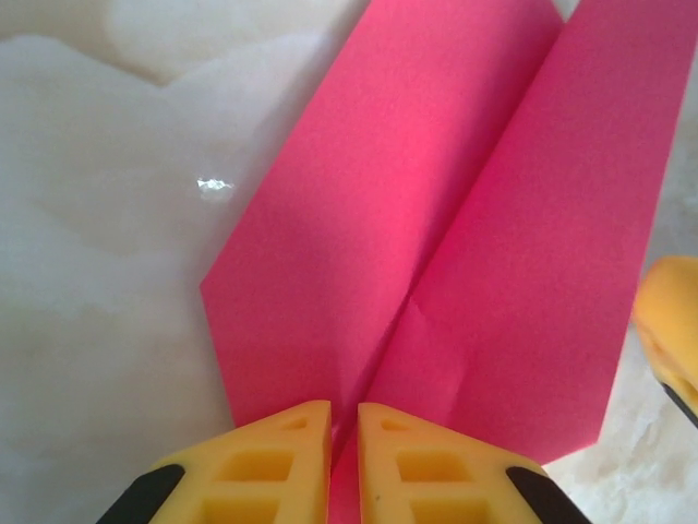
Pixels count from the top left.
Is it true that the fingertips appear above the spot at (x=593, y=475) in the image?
Yes.
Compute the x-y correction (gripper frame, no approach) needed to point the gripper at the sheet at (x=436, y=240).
Go 2.2 centimetres to the right and 3.2 centimetres up.
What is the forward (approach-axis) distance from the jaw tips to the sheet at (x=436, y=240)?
Close to 2.5 centimetres.
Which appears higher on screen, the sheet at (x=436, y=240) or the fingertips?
The sheet at (x=436, y=240) is higher in the shot.
